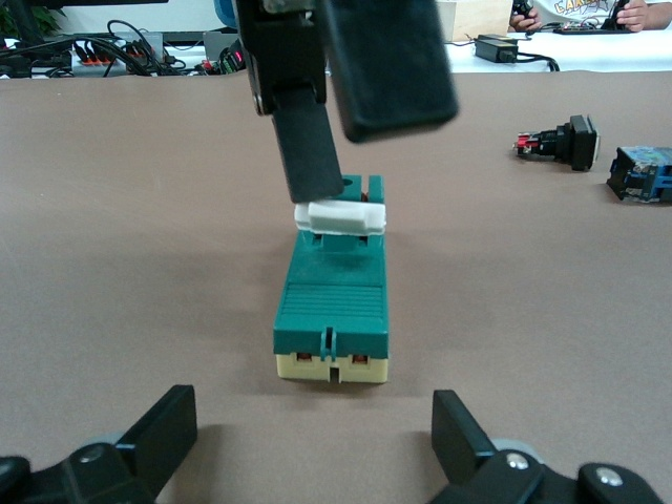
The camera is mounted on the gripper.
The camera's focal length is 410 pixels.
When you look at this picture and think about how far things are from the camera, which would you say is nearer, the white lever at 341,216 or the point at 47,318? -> The white lever at 341,216
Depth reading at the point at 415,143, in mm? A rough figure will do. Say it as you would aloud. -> Three hundred ninety-eight millimetres
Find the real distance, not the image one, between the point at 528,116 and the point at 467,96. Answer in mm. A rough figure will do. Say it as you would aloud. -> One hundred ten millimetres
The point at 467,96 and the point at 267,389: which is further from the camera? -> The point at 467,96
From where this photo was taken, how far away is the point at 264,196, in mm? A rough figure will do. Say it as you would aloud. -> Three hundred four millimetres
